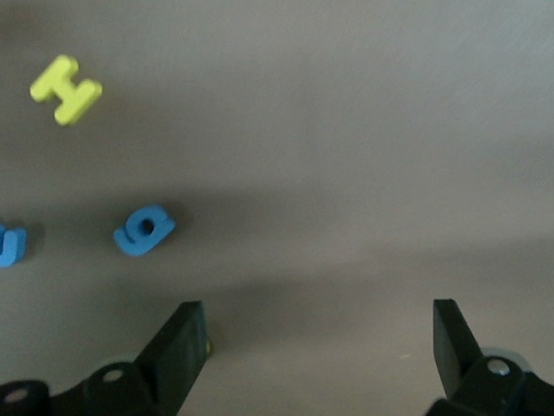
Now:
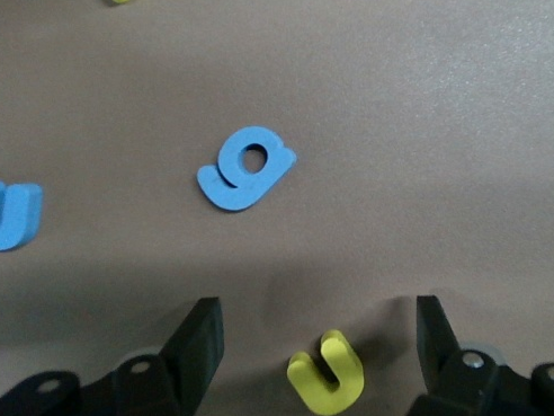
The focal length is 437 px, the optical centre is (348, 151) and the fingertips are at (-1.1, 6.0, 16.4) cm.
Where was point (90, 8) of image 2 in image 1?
[52, 126]
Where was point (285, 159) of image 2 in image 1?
[166, 227]
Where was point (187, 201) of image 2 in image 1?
[108, 247]
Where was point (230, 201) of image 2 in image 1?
[132, 250]
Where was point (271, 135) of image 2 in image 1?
[159, 212]
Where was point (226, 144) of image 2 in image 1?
[130, 218]
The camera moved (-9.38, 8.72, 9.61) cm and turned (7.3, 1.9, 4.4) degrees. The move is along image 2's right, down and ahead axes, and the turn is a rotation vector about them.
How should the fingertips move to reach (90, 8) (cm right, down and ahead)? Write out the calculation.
In image 1: (52, 126)
Lens distortion: small
With the camera's turn undone = (52, 126) rotated by (-7.3, -1.9, -4.4) degrees = (30, 206)
Disparity in y = 206 − 8 = 198 px
Pixels from centre = 206 − 151 = 55 px
Depth = (focal length × move down − pixels from centre × move ahead) ÷ disparity = (437 × 8.72 − 55 × 9.61) ÷ 198 = (3810.64 − 528.55) ÷ 198 = 3282.09 ÷ 198 = 16.6 cm
Right of the camera = (x − centre x) × depth ÷ focal length = (90 − 348) × 16.6 ÷ 437 = -9.8 cm
Down from the camera = (y − centre y) × depth ÷ focal length = (8 − 151) × 16.6 ÷ 437 = -5.4 cm
From the fingertips = (right, down, depth) − fingertips = (-9.8, -5.4, 16.6) − (-1.1, 6.0, 16.4) = (-8.7, -11.4, 0.2) cm
Between the fingers? no
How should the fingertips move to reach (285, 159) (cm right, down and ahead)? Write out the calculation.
In image 1: (166, 227)
Lens distortion: small
With the camera's turn undone = (166, 227) rotated by (-7.3, -1.9, -4.4) degrees = (151, 303)
Disparity in y = 303 − 159 = 144 px
Pixels from centre = 303 − 151 = 152 px
Depth = (focal length × move down − pixels from centre × move ahead) ÷ disparity = (437 × 8.72 − 152 × 9.61) ÷ 144 = (3810.64 − 1460.72) ÷ 144 = 2349.92 ÷ 144 = 16.3 cm
Right of the camera = (x − centre x) × depth ÷ focal length = (285 − 348) × 16.3 ÷ 437 = -2.3 cm
Down from the camera = (y − centre y) × depth ÷ focal length = (159 − 151) × 16.3 ÷ 437 = 0.3 cm
From the fingertips = (right, down, depth) − fingertips = (-2.3, 0.3, 16.3) − (-1.1, 6.0, 16.4) = (-1.2, -5.7, -0.1) cm
Between the fingers? no
